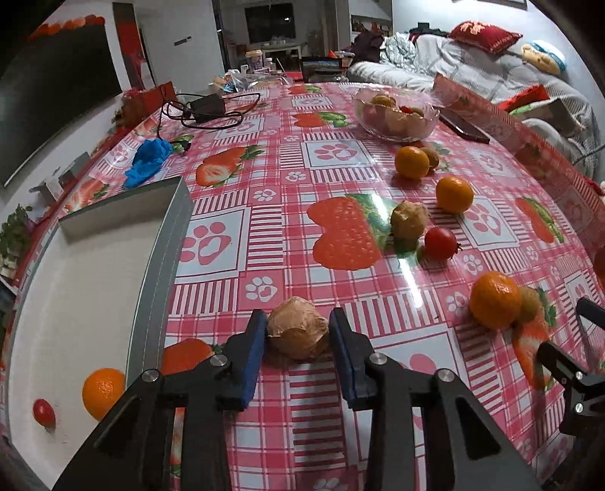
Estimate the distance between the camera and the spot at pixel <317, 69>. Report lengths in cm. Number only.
68.3
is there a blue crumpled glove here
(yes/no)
Yes.
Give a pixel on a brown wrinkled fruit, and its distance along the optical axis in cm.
<298, 328>, 10.2 cm
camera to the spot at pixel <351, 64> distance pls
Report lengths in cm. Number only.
182.6
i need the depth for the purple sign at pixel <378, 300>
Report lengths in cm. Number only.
Can't see any purple sign.
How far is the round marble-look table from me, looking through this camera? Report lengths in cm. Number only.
Not visible.
